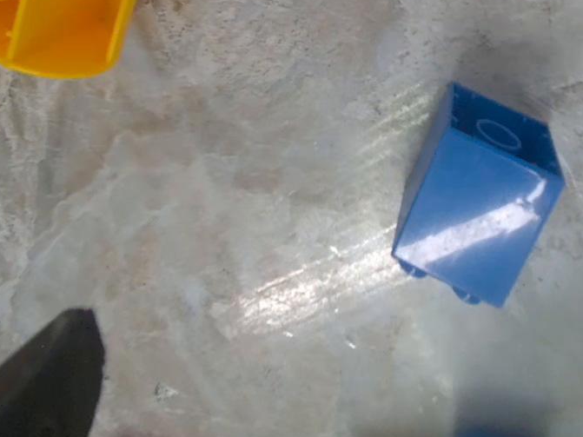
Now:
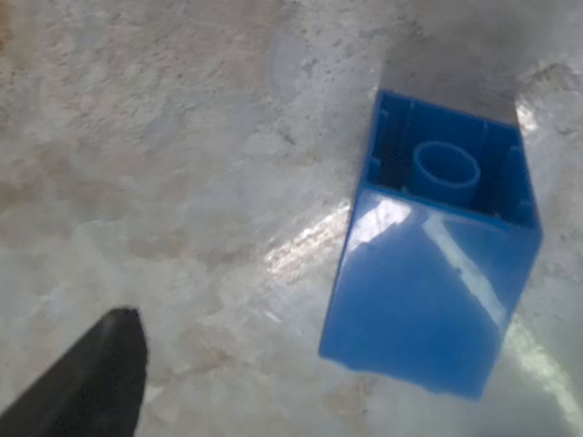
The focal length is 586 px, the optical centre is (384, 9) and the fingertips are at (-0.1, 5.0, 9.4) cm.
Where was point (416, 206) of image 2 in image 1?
[482, 148]
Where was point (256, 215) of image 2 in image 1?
[340, 167]
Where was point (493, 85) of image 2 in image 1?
[533, 91]
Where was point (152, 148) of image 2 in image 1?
[272, 102]
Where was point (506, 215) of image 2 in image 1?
[542, 165]
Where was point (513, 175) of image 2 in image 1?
[545, 149]
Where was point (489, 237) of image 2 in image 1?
[530, 179]
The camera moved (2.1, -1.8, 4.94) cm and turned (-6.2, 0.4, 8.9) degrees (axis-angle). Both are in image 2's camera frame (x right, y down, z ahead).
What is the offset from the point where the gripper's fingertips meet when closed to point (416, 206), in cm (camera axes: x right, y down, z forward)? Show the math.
Match in image 1: (482, 148)
Lens distortion: small
With the camera's turn undone = (482, 148) rotated by (6.2, -0.4, -8.9) degrees = (491, 67)
Parallax in y = 67 - 206 = -139 px
Pixels from centre = 67 - 9 = 58 px
Depth = (focal length * move down - pixels from centre * move ahead) / parallax = (586 * (-1.8) - 58 * 4.94) / (-139) = (-1054.8 - 286.52) / (-139) = -1341.32 / (-139) = 9.6 cm
Right of the camera ≈ 0.5 cm
Down from the camera ≈ 3.0 cm
From the fingertips = (right, down, depth) - fingertips = (0.5, 3.0, 9.6) - (-0.1, 5.0, 9.4) = (0.6, -2.0, 0.2) cm
Would the fingertips close on that exact spot? maybe
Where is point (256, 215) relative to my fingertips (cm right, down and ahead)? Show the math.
Match in image 1: (340, 167)
Lens distortion: small
With the camera's turn undone = (340, 167) rotated by (6.2, -0.4, -8.9) degrees = (357, 106)
Parallax in y = 106 - 215 = -109 px
Pixels from centre = 106 - 9 = 97 px
Depth = (focal length * move down - pixels from centre * move ahead) / parallax = (586 * (-1.8) - 97 * 4.94) / (-109) = (-1054.8 - 479.18) / (-109) = -1533.98 / (-109) = 14.1 cm
Right of the camera ≈ -3.0 cm
Down from the camera ≈ 4.6 cm
From the fingertips = (right, down, depth) - fingertips = (-3.0, 4.6, 14.1) - (-0.1, 5.0, 9.4) = (-2.9, -0.4, 4.7) cm
Would the fingertips close on that exact spot? no
